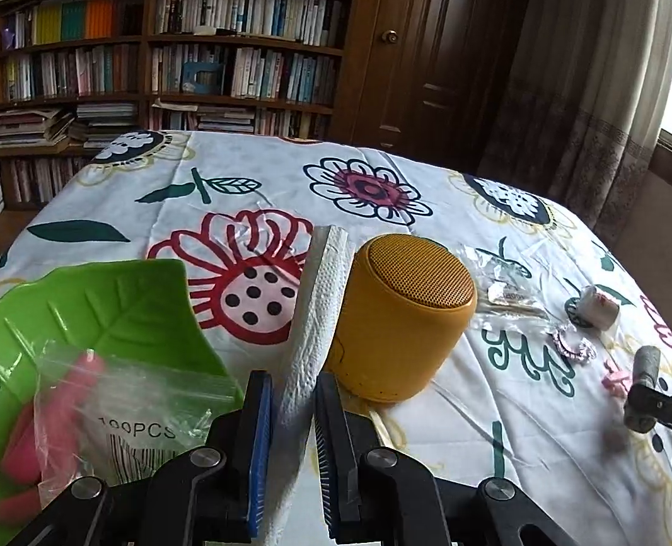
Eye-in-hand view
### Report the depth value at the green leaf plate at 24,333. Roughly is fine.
It's roughly 7 inches from the lens.

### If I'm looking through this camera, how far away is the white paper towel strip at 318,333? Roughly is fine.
About 5 inches from the camera.

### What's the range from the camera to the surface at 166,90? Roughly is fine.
Somewhere near 54 inches.

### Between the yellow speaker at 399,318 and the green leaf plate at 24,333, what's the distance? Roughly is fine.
Roughly 8 inches.

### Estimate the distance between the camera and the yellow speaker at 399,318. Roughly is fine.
Roughly 7 inches from the viewpoint.

